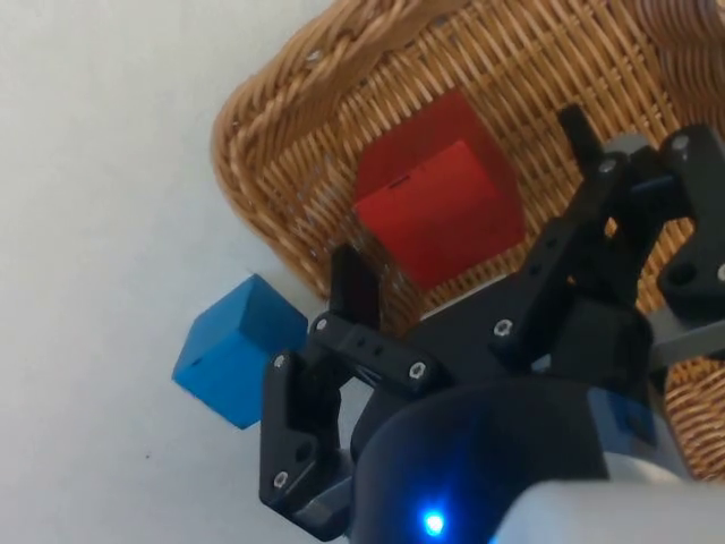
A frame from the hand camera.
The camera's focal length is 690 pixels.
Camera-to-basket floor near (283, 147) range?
About 281 mm.
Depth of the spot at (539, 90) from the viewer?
About 285 mm.
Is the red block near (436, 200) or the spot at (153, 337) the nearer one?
The red block near (436, 200).
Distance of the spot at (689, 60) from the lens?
About 259 mm.
